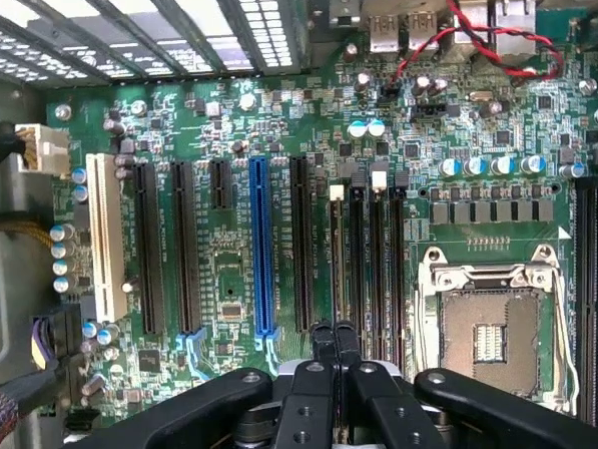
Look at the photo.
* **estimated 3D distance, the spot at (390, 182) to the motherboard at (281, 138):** 0.060 m
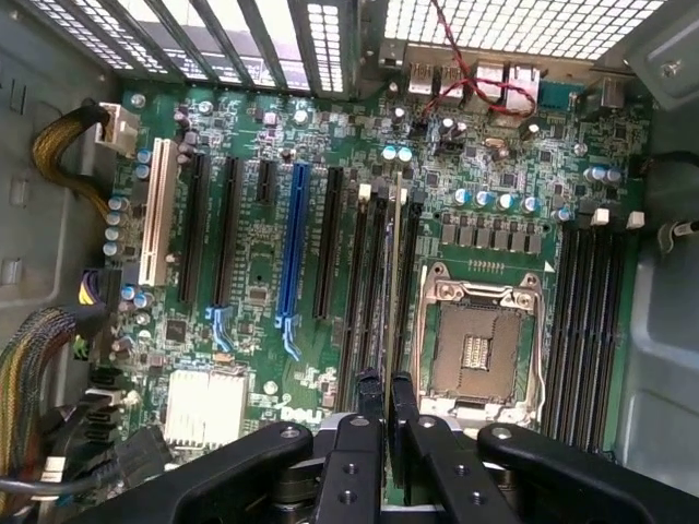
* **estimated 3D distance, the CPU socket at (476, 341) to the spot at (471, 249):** 0.055 m
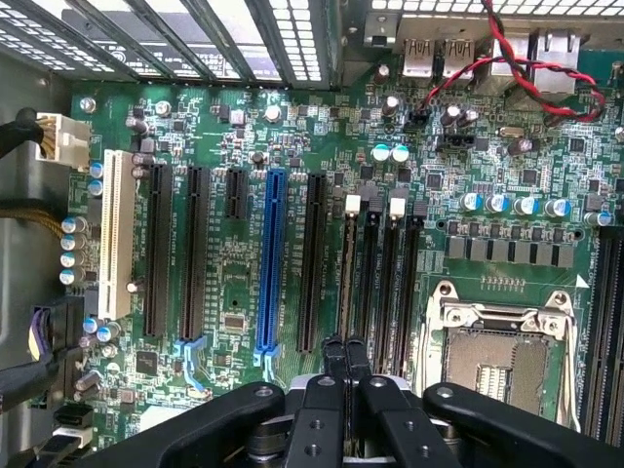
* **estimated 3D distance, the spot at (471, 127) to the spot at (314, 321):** 0.124 m
